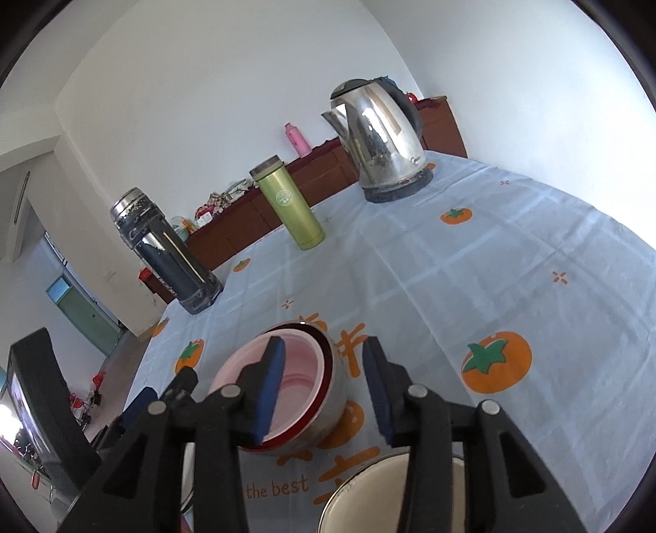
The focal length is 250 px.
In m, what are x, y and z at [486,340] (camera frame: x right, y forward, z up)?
(0.142, 0.178, -0.051)

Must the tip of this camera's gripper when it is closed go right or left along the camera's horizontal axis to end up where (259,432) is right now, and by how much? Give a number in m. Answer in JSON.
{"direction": "left", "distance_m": 0.021}

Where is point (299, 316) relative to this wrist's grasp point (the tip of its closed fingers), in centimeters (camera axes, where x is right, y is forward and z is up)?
(-3.0, 21.3, -1.2)

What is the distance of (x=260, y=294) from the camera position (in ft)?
1.47

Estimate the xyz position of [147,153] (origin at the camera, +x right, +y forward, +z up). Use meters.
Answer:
(-1.879, 1.991, 1.380)

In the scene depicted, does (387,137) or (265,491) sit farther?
(387,137)

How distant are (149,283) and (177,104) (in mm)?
1957

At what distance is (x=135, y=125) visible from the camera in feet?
5.82

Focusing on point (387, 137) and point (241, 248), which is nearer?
point (387, 137)

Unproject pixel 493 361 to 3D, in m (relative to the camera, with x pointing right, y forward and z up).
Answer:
(0.140, 0.161, -0.065)

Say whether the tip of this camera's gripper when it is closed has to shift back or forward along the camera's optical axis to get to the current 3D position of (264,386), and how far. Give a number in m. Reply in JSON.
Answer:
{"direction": "back", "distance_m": 0.043}

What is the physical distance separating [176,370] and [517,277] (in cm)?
55.7

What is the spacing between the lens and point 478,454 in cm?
5.0

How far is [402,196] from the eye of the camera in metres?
0.45

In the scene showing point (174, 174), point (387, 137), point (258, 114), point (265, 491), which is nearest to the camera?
point (265, 491)

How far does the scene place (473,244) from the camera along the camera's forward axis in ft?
0.86

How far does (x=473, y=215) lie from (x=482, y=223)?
0.090ft

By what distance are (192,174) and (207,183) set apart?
0.655ft

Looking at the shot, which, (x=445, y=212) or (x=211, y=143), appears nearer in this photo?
(x=445, y=212)

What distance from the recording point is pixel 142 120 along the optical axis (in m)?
1.77

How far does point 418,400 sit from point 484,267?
0.22 meters

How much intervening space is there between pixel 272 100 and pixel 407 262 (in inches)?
94.41

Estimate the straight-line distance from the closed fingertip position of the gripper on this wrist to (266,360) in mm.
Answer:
37

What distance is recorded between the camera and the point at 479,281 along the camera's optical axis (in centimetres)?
22.4

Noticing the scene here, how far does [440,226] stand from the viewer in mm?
325

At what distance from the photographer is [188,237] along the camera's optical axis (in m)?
2.36

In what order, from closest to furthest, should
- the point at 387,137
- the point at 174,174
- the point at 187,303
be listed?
the point at 387,137
the point at 187,303
the point at 174,174
